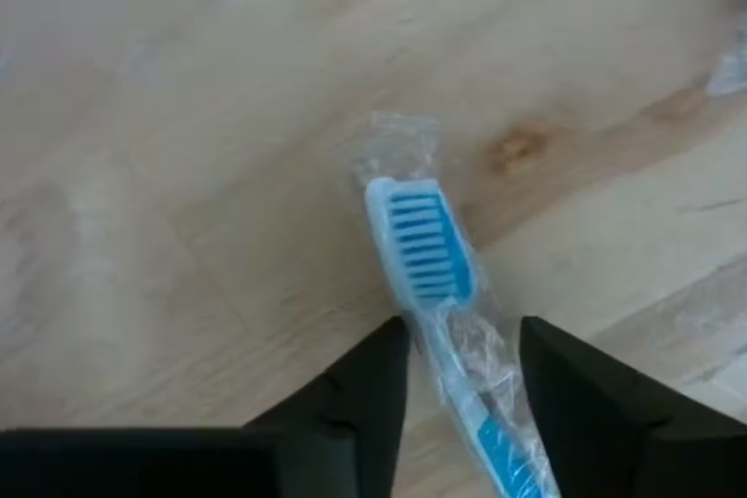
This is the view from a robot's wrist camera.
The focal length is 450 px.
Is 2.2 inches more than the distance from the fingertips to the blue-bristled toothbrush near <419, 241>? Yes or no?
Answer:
Yes
